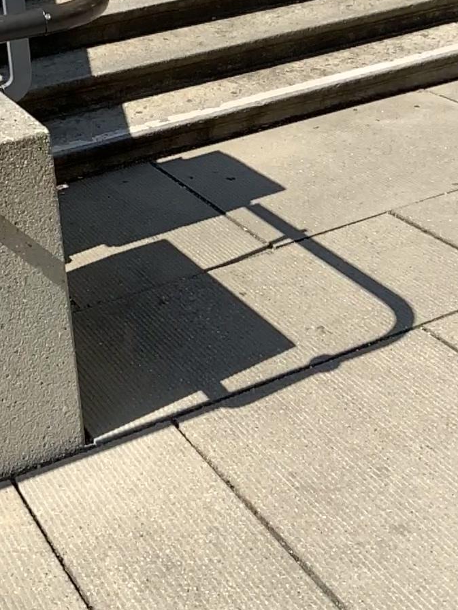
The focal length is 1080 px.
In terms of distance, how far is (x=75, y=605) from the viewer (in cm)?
211

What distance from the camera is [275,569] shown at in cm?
218

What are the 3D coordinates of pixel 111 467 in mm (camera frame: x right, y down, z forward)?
(-261, 358, 2469)

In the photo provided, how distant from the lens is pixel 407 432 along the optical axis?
2537 mm

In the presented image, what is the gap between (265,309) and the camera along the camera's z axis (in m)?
3.05

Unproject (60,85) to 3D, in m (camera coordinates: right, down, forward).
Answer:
(-0.67, -0.88, 4.27)

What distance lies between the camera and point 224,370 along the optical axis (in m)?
2.79

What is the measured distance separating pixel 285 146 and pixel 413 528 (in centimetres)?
211

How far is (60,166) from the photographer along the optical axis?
3.91 m

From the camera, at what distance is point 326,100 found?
450cm

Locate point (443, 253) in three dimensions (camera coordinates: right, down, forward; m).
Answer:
(0.64, -0.16, 3.27)

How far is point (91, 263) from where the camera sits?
335 cm

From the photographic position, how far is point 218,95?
14.6 ft
